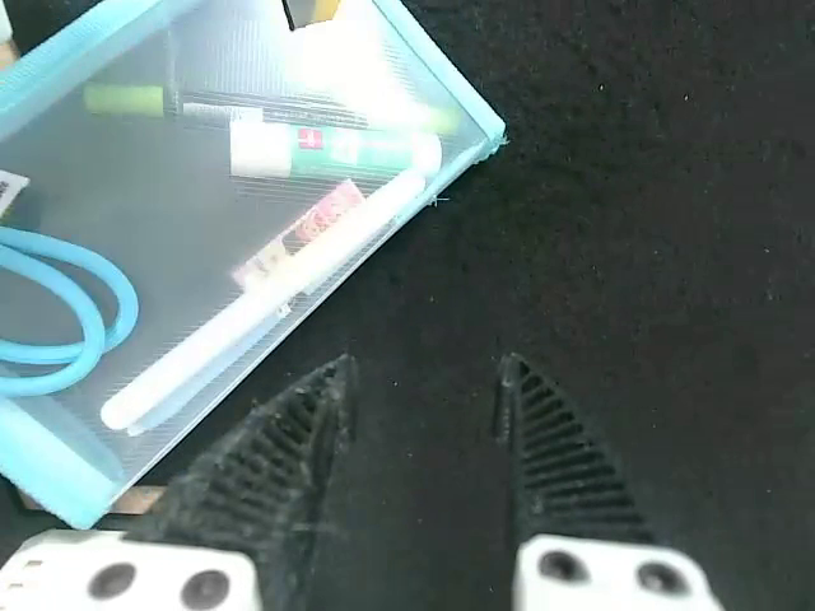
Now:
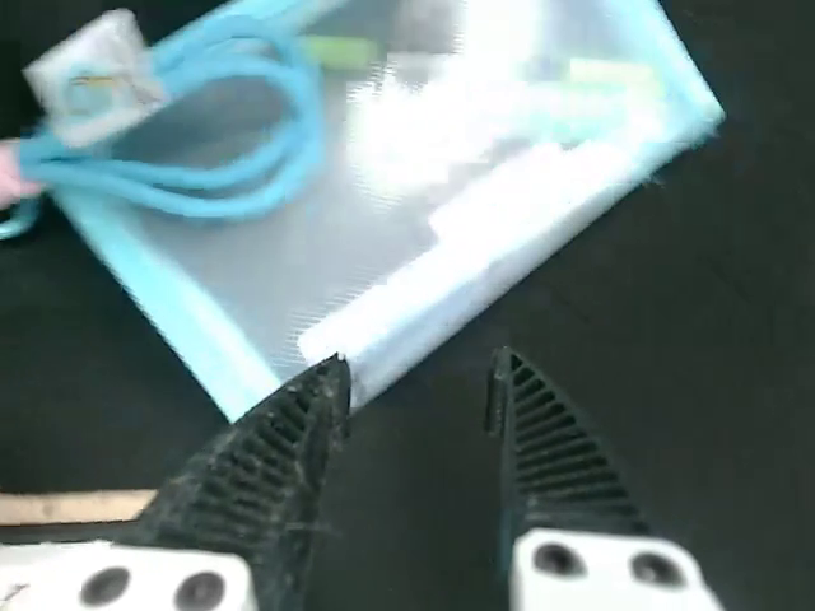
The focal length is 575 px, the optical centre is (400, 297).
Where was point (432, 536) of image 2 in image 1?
[439, 548]
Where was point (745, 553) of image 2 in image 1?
[731, 580]
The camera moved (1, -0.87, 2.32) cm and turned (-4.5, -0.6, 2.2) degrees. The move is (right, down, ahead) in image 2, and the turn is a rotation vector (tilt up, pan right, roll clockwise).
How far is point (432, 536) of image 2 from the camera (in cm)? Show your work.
Same point in image 1: (439, 548)
Lens distortion: small
With the camera's turn undone = (439, 548) rotated by (4.5, 0.6, -2.2) degrees = (452, 494)
Disparity in y = 494 - 536 = -42 px
Pixels from centre = 494 - 297 = 197 px
Depth = (focal length * move down - pixels from centre * move ahead) / disparity = (575 * (-0.87) - 197 * 2.32) / (-42) = (-500.25 - 457.04) / (-42) = -957.29 / (-42) = 22.8 cm
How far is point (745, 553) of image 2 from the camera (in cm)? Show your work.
Same point in image 1: (731, 580)
Lens distortion: small
With the camera's turn undone = (731, 580) rotated by (4.5, 0.6, -2.2) degrees = (737, 515)
Disparity in y = 515 - 553 = -38 px
Pixels from centre = 515 - 297 = 218 px
Depth = (focal length * move down - pixels from centre * move ahead) / disparity = (575 * (-0.87) - 218 * 2.32) / (-38) = (-500.25 - 505.76) / (-38) = -1006.01 / (-38) = 26.5 cm
